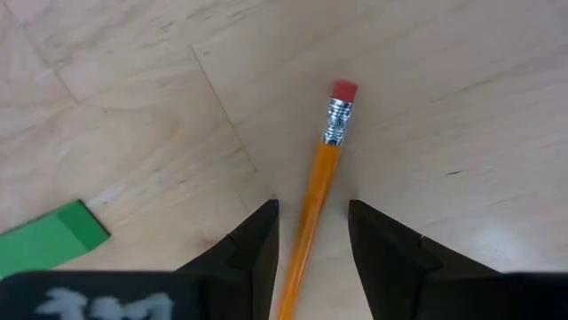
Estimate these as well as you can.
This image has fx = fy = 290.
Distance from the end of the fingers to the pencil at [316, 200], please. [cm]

about 0.4 cm

